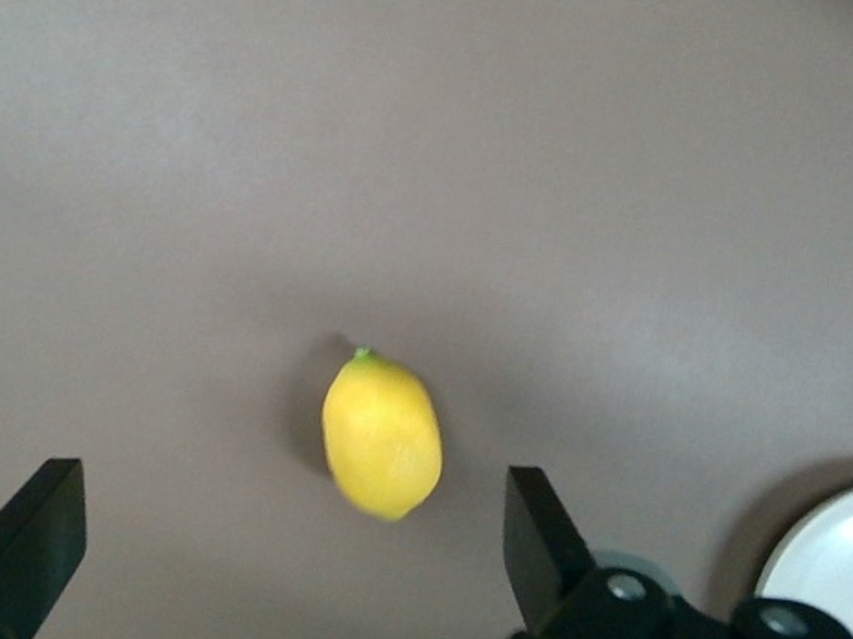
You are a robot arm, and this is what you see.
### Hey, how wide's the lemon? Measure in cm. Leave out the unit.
6.2

